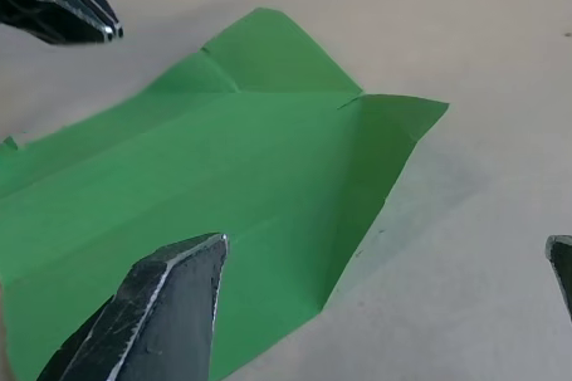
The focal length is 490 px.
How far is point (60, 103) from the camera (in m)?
0.22
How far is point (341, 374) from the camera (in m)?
0.12
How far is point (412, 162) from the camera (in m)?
0.17
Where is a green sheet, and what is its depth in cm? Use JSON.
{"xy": [255, 143], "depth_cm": 19.4}
